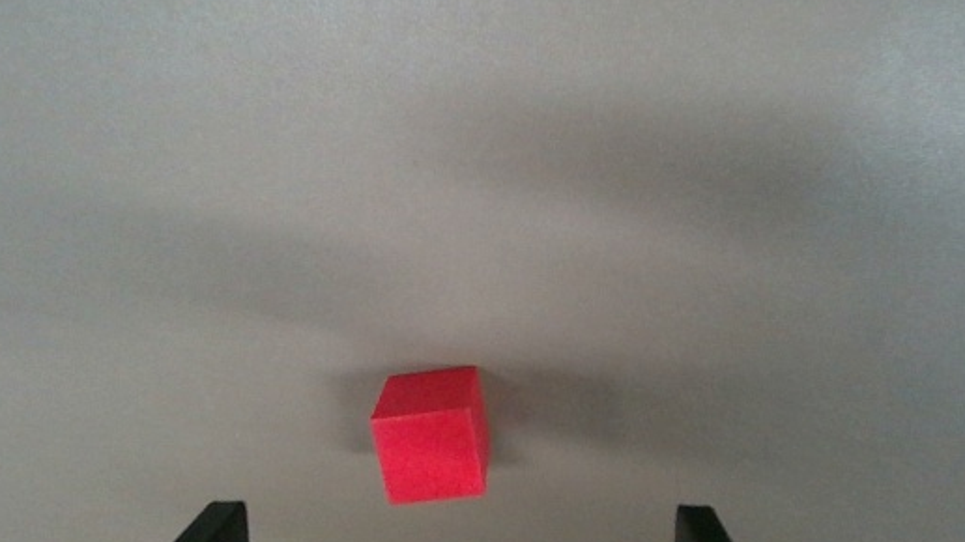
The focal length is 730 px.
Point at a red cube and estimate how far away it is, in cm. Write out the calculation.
Pixel: (431, 417)
Endpoints: (422, 372), (438, 498)
Apparent span = √((438 - 422)² + (498 - 372)²) = 127 px
Physical span ≈ 4.4 cm
Distance from the camera = focal length × physical span / apparent span = 730 × 4.4 / 127 = 25.3 cm
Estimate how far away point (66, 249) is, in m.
0.262
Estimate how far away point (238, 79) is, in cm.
24.1
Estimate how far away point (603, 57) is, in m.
0.234
